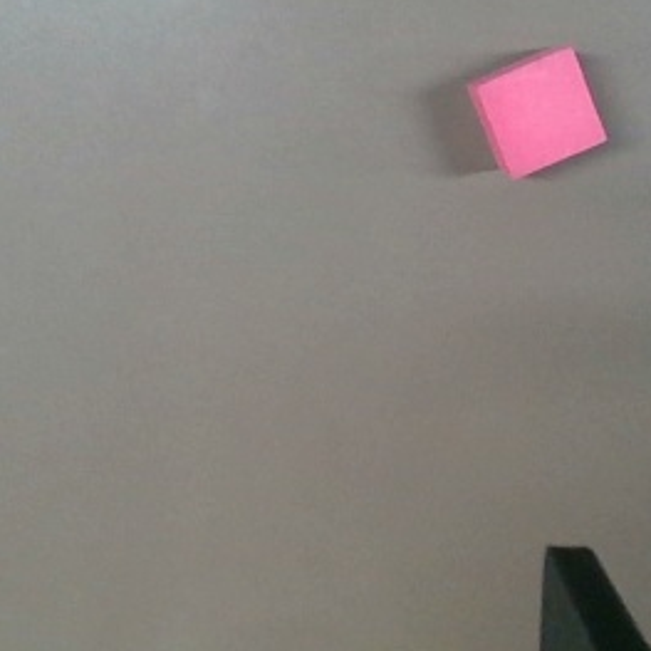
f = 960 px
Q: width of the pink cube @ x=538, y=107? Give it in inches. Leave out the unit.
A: 2.5
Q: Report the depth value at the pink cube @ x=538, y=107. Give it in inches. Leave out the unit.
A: 21.9
